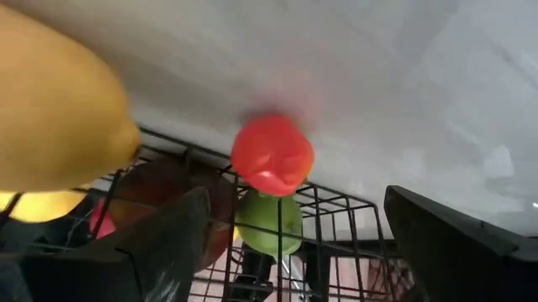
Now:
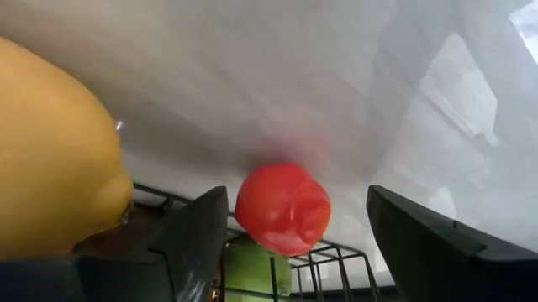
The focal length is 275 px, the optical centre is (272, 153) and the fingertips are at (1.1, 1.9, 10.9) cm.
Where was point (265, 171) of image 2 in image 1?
[254, 127]
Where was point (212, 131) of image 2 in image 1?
[211, 90]
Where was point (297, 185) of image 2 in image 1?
[282, 142]
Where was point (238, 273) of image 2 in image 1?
[251, 213]
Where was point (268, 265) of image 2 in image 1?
[276, 207]
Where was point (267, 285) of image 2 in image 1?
[274, 224]
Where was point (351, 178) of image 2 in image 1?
[351, 129]
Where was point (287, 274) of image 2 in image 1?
[298, 218]
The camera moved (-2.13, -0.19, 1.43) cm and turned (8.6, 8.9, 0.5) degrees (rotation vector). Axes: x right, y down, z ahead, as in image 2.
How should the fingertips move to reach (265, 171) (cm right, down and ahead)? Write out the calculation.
Same point in image 1: (254, 127)
Lens distortion: small
Without the rotation = (254, 127) rotated by (-8.6, -8.9, -0.5) degrees = (210, 169)
Parallax in x = 210 - 265 = -55 px
Pixels from centre = 210 - 272 = -62 px
Depth = (focal length × move right - pixels from centre × move ahead) / parallax = (275 × (-2.13) - (-62) × 1.43) / (-55) = (-585.75 - (-88.66)) / (-55) = -497.09 / (-55) = 9.0 cm
Right of the camera = (x - centre x) × depth / focal length = (265 - 272) × 9.0 / 275 = -0.2 cm
Down from the camera = (y - centre y) × depth / focal length = (171 - 153) × 9.0 / 275 = 0.6 cm
From the fingertips = (right, down, depth) - fingertips = (-0.2, 0.6, 9.0) - (1.1, 1.9, 10.9) = (-1.3, -1.3, -1.9) cm
Would the fingertips close on that exact spot? no
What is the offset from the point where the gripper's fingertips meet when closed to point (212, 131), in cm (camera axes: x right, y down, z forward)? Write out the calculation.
Same point in image 1: (211, 90)
Lens distortion: small
Without the rotation = (211, 90) rotated by (-8.6, -8.9, -0.5) degrees = (166, 131)
Parallax in x = 166 - 212 = -46 px
Pixels from centre = 166 - 272 = -106 px
Depth = (focal length × move right - pixels from centre × move ahead) / parallax = (275 × (-2.13) - (-106) × 1.43) / (-46) = (-585.75 - (-151.58)) / (-46) = -434.17 / (-46) = 9.4 cm
Right of the camera = (x - centre x) × depth / focal length = (212 - 272) × 9.4 / 275 = -2.1 cm
Down from the camera = (y - centre y) × depth / focal length = (131 - 153) × 9.4 / 275 = -0.8 cm
From the fingertips = (right, down, depth) - fingertips = (-2.1, -0.8, 9.4) - (1.1, 1.9, 10.9) = (-3.2, -2.7, -1.5) cm
Would the fingertips close on that exact spot? no
